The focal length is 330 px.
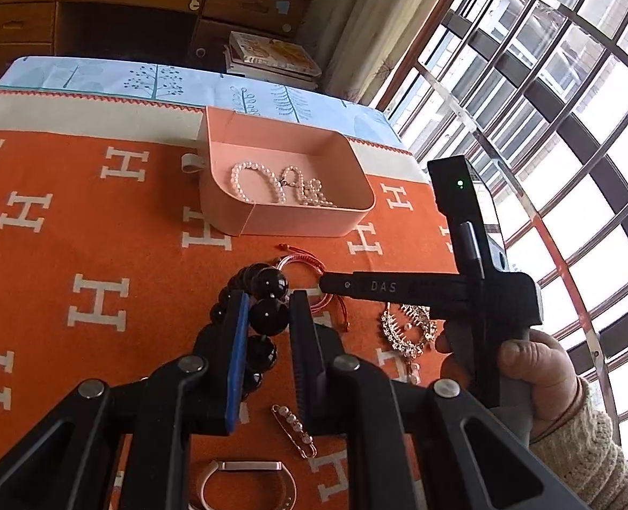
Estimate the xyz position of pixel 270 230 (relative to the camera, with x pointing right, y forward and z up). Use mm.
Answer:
(-41, 307, 23)

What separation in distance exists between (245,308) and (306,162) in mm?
322

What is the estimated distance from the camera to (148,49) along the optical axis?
973 millimetres

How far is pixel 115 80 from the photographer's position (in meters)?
0.335

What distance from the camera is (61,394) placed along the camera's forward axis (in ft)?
0.530

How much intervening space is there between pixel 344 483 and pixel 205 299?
7.54 inches

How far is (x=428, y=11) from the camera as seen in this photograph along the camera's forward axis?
0.529 meters

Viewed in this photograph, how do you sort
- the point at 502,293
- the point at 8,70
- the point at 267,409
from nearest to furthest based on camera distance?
1. the point at 502,293
2. the point at 267,409
3. the point at 8,70

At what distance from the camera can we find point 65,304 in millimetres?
193

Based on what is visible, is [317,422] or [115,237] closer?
[317,422]

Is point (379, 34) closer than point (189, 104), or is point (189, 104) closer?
point (189, 104)

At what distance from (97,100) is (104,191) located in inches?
5.90

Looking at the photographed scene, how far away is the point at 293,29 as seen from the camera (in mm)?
929

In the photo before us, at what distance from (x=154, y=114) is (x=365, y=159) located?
0.298 m

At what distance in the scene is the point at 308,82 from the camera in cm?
84.9

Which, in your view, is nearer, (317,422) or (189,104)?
(317,422)

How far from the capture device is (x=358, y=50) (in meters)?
0.675

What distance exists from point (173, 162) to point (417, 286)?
26.4cm

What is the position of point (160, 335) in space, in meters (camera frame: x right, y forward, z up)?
(-0.111, 0.221, -0.063)

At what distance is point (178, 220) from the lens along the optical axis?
278mm

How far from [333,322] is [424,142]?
0.722 meters

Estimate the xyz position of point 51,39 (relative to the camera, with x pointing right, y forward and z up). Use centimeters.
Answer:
(-84.1, 63.6, 67.8)

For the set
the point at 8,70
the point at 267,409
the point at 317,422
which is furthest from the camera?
the point at 8,70
